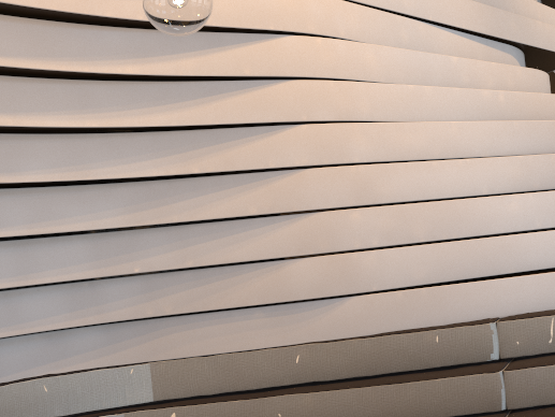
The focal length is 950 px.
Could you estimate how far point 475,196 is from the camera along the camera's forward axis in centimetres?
445

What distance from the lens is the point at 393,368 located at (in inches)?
152

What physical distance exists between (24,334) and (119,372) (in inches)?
15.7

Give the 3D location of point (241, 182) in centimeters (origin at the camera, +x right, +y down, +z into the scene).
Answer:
(-14, -10, 377)

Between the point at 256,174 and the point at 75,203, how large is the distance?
72cm

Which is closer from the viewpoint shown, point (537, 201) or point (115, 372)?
point (115, 372)

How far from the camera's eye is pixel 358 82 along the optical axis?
4044mm

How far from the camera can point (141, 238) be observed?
371 cm

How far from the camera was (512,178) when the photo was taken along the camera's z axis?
4.35 metres

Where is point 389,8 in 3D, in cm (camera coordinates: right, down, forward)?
(52, -93, 440)

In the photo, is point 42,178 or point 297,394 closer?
point 42,178

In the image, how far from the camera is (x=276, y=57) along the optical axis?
3.79 m

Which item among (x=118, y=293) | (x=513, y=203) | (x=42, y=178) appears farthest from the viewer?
(x=513, y=203)

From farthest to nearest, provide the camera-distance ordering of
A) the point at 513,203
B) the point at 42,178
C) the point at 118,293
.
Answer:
the point at 513,203
the point at 118,293
the point at 42,178

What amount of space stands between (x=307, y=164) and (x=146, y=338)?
37.4 inches

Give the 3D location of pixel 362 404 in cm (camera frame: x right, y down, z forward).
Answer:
(34, 78, 372)

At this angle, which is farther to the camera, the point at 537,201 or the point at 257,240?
the point at 537,201

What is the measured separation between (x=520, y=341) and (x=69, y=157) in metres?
1.97

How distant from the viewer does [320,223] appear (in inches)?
152

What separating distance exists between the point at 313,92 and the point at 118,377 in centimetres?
139

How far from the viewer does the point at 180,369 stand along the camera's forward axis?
3.80m

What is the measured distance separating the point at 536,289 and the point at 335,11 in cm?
148

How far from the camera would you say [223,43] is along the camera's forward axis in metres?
3.68
